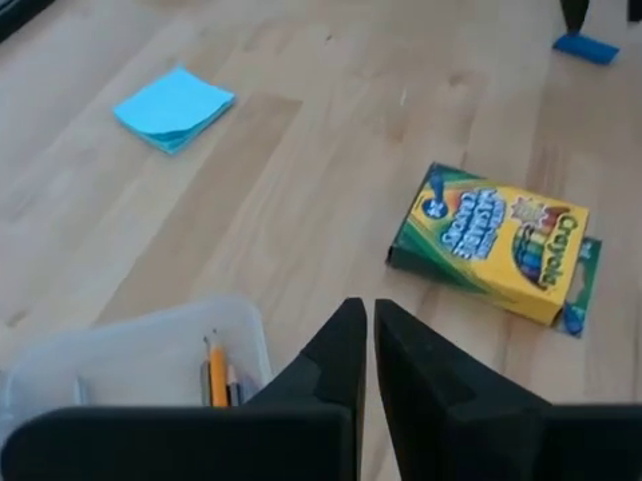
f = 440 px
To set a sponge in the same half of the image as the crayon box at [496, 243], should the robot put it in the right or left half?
right
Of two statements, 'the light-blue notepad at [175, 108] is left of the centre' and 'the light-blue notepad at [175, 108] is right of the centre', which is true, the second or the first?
the first
